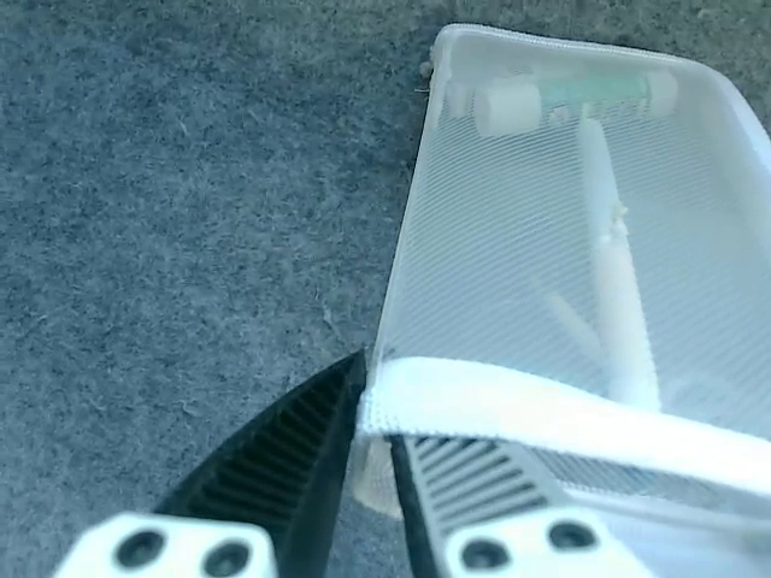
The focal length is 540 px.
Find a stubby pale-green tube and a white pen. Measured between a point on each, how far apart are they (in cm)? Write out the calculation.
Stubby pale-green tube: at (566, 99), depth: about 24.1 cm
White pen: at (614, 277), depth: about 24.0 cm
Offset in the image plane: about 8.1 cm
Depth offset = 24.1 - 24.0 = 0.1 cm
Distance = sqrt(offset in the image plane^2 + depth offset^2) = sqrt(8.1^2 + 0.1^2) = 8.1 cm
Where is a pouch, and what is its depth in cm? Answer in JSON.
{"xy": [530, 230], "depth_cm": 24.1}
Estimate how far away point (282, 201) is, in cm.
25.8
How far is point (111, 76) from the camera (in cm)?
25.8
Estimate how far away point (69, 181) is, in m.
0.259
